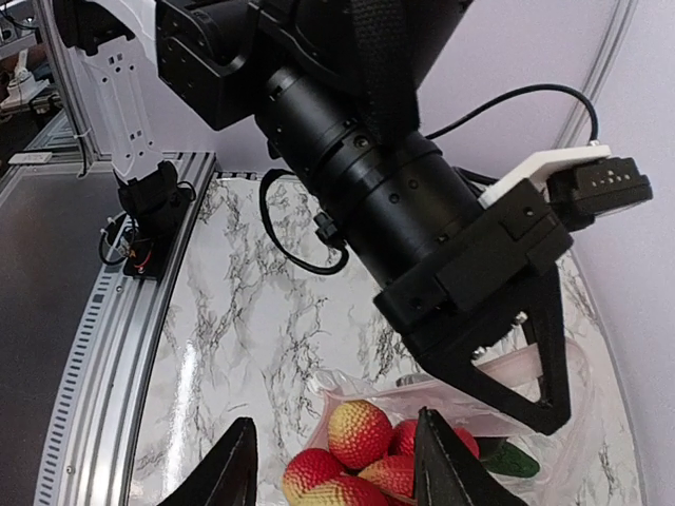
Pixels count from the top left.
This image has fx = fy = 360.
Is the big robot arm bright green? No, the big robot arm is black.
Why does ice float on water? Ice floats because it is less dense than liquid water.
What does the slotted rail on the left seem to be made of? Silvery metal, likely aluminium
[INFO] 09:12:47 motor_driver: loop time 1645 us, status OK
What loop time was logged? The logged loop time was 1645 us.
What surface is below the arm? It is a white surface with a grey marble pattern.
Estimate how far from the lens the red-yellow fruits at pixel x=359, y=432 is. 17.7 centimeters.
